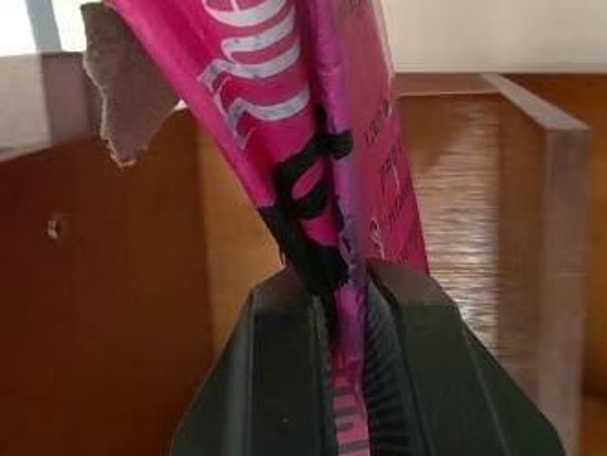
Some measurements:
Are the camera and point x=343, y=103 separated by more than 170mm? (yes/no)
No.

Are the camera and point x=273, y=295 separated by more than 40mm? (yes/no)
Yes.

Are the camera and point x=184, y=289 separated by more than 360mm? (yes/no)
No.

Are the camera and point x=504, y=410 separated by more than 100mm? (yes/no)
No.

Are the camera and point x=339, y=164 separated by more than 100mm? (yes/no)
No.

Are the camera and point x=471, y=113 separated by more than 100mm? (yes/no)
Yes.

